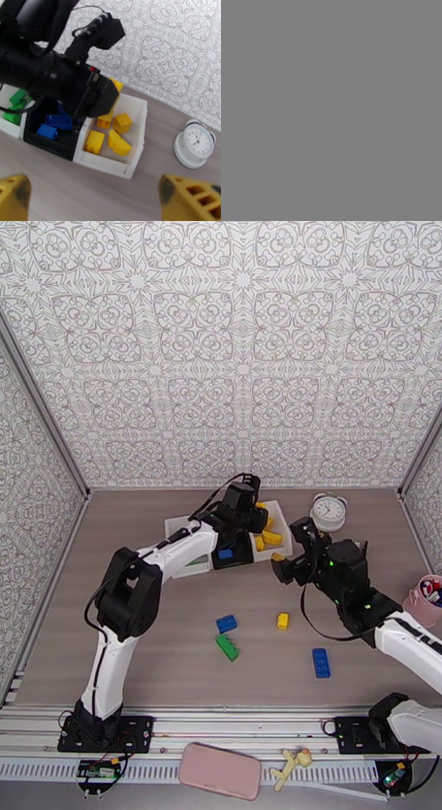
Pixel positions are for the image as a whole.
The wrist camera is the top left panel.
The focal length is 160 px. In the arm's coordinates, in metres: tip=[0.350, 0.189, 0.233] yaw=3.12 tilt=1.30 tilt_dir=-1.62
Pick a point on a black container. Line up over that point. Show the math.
Black container: at (60, 147)
Going straight down, the gripper lands at: (89, 220)
Offset right in the picture ≈ -0.062 m
Offset up in the picture ≈ 0.137 m
Picture right, in the arm's axes = (cos(yaw), sin(yaw)) = (cos(3.12), sin(3.12)) = (-1.000, 0.022)
Picture up, in the arm's axes = (-sin(yaw), cos(yaw)) = (-0.022, -1.000)
Move = offset right · picture right + offset up · picture up = -0.062 · (-1.000, 0.022) + 0.137 · (-0.022, -1.000) = (0.059, -0.138) m
Goal = tip + move = (0.350, 0.189) + (0.059, -0.138) = (0.409, 0.051) m
Distance to move = √(0.059² + (-0.138)²) = 0.150 m
Lined up before moving (within 0.02 m)? 0.150 ≥ 0.02, so no
